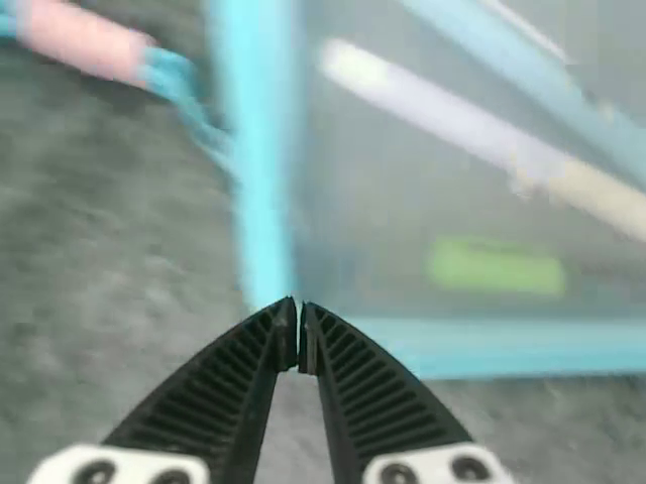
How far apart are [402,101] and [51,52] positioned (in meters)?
0.105

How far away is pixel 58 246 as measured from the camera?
0.149m

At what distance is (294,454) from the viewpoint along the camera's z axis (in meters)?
0.169

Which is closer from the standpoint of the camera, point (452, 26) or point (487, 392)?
point (452, 26)

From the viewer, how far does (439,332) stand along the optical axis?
0.157 m

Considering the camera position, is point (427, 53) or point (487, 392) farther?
point (487, 392)

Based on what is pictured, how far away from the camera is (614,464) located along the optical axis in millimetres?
175

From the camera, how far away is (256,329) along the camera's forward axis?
0.384ft

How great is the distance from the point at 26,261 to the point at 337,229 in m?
0.103

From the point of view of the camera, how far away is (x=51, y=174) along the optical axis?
0.473 feet

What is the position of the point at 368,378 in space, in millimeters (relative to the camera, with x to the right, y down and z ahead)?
(8, 30, 100)

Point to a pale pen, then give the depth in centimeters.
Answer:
(454, 121), 14.3 centimeters

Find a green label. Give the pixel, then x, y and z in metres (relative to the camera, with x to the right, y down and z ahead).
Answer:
(495, 266), at (0.055, 0.008, 0.154)

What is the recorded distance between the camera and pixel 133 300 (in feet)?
0.506

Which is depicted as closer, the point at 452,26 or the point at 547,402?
the point at 452,26

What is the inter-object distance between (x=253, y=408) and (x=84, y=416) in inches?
3.97

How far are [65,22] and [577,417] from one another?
21.7 cm

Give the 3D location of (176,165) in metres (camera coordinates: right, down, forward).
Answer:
(-0.049, -0.024, 0.144)

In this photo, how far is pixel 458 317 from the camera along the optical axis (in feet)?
0.515
